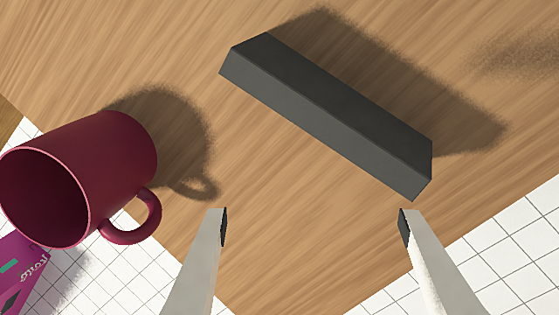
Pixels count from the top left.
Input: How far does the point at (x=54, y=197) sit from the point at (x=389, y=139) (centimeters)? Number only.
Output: 24.9
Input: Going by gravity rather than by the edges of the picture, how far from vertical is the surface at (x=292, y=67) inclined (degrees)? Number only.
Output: 0
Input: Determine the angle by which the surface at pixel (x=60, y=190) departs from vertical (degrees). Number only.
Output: 1
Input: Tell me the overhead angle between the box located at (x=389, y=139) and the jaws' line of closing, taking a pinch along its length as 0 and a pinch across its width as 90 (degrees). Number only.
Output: 29
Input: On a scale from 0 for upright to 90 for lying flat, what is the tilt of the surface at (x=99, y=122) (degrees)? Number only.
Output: 2
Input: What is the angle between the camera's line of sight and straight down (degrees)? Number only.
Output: 28
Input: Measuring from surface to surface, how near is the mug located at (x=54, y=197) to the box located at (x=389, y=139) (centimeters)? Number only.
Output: 10.7
